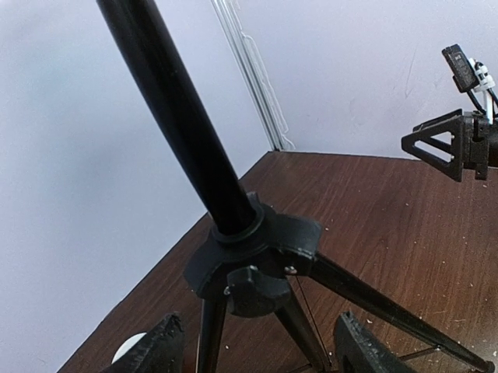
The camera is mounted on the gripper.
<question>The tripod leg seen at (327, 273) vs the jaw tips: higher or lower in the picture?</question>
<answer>The tripod leg seen at (327, 273) is higher in the picture.</answer>
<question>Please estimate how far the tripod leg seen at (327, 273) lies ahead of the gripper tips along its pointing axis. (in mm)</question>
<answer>Still 24 mm.</answer>
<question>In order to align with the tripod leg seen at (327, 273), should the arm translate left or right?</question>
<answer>Looks like right.</answer>
